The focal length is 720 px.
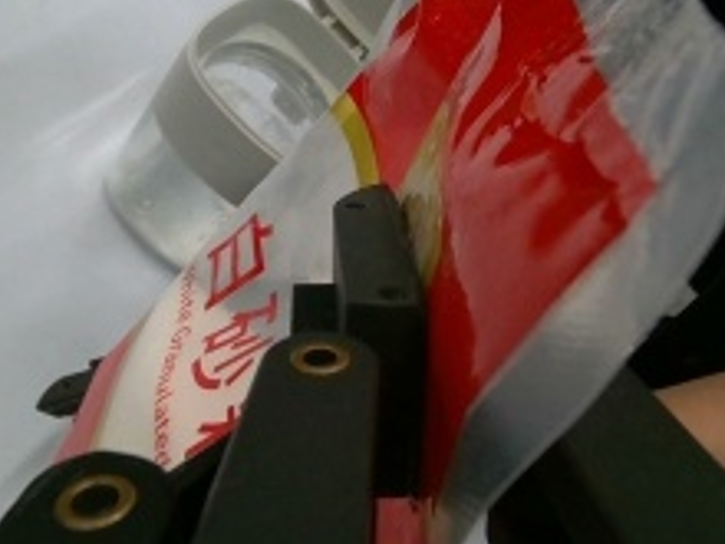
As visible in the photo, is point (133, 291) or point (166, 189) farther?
point (133, 291)

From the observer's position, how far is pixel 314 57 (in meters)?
0.299

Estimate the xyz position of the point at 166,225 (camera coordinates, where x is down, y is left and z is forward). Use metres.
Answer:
(-0.020, 0.084, 0.302)

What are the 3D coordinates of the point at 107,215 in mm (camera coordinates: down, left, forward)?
(-25, 115, 316)

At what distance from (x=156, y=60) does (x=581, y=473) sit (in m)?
0.354

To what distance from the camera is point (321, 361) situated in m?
0.077

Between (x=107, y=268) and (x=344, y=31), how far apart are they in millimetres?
144

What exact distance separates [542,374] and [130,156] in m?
0.264

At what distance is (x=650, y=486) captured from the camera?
0.060 meters

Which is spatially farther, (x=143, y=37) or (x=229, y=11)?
(x=143, y=37)

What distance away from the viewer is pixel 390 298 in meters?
0.088

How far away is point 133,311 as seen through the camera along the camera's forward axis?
30.6cm

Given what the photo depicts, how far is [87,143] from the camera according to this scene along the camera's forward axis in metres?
0.324

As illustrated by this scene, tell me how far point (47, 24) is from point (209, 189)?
14.7cm

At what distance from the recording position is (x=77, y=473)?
0.061 metres

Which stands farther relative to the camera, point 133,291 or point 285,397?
point 133,291

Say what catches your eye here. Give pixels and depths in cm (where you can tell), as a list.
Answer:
- container (229, 130): 24.7 cm
- pouch (525, 140)

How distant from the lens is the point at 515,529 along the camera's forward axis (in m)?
0.073
